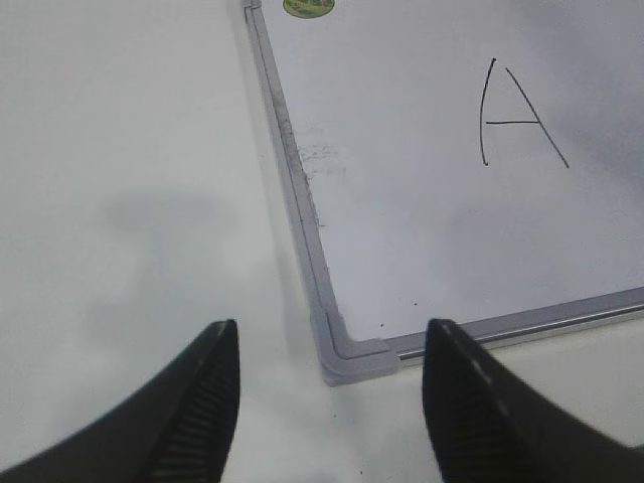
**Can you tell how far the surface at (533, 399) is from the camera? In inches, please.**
3.2

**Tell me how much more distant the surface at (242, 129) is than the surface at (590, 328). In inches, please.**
4.1

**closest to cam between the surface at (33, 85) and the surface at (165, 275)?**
surface at (165, 275)

